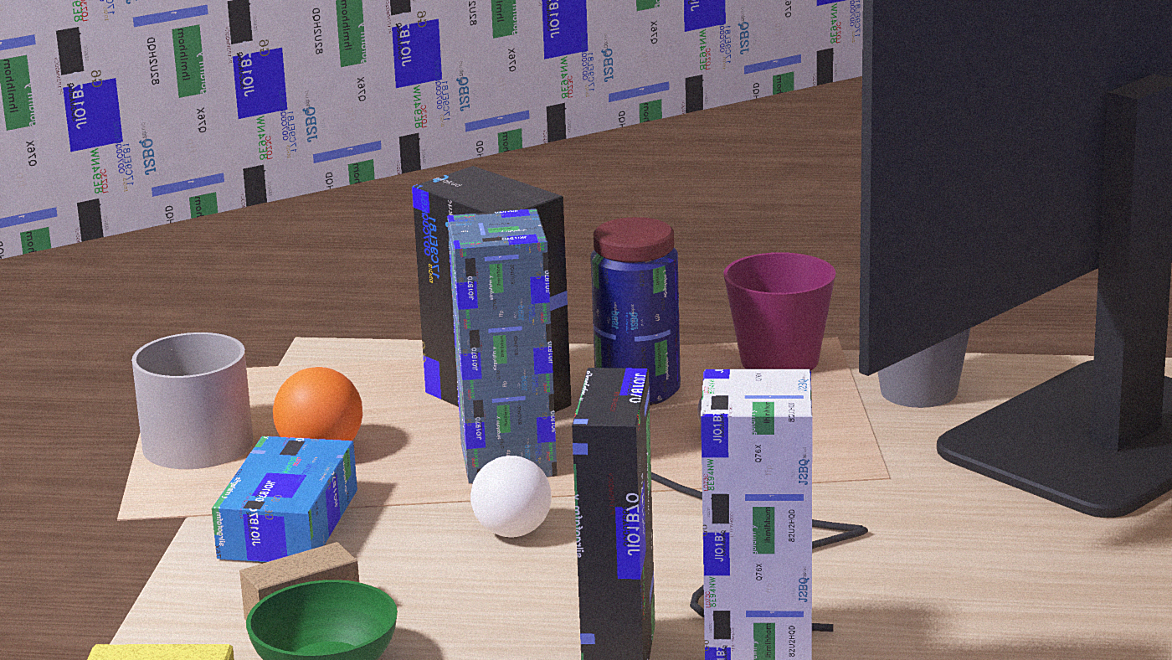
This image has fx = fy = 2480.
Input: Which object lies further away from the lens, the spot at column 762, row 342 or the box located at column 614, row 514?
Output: spot at column 762, row 342
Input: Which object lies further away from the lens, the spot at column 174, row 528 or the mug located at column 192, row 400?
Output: spot at column 174, row 528
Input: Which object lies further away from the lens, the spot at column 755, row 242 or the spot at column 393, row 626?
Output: spot at column 755, row 242
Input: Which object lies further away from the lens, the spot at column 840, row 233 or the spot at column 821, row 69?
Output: spot at column 821, row 69
